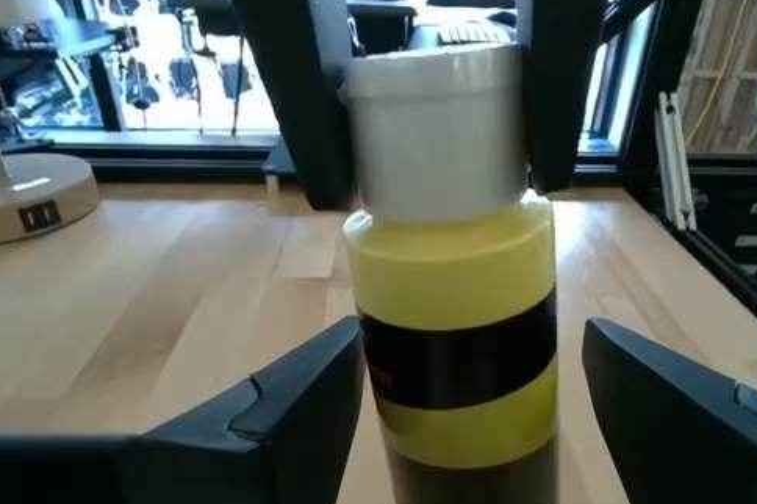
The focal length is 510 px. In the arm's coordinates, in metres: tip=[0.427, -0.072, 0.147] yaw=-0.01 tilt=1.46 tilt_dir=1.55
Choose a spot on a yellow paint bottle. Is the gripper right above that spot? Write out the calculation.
Yellow paint bottle: pixel (454, 309)
Where the gripper would land: below the image
Gap right in the image ≈ -0.008 m
Gap up in the image ≈ -0.029 m (as if seen from straight overhead; perspective puts the point's pixel above the landing spot)
Image right, in the arm's axes = (cos(yaw), sin(yaw)) = (cos(-0.01), sin(-0.01)) = (1.000, -0.010)
Image up, in the arm's axes = (-sin(yaw), cos(yaw)) = (0.010, 1.000)
Move = gap right × image right + gap up × image up = -0.008 × (1.000, -0.010) + (-0.029) × (0.010, 1.000) = (-0.008, -0.029) m
New position = tip + move = (0.427, -0.072) + (-0.008, -0.029) = (0.419, -0.101) m
Distance to move = √((-0.008)² + (-0.029)²) = 0.030 m
Lined up (within 0.02 m)? 0.030 ≥ 0.02, so no
